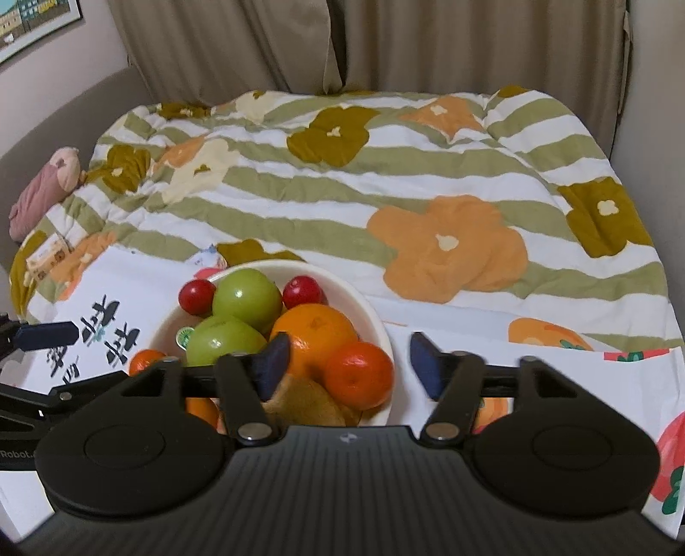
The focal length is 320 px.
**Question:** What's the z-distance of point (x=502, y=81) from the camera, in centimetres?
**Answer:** 90.7

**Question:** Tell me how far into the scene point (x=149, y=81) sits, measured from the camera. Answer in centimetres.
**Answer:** 124.4

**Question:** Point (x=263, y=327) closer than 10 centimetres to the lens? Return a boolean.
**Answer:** false

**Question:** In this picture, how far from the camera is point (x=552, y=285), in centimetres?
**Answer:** 43.1

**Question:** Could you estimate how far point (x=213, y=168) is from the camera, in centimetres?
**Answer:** 83.1

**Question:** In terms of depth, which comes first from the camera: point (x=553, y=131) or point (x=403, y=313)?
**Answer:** point (x=403, y=313)

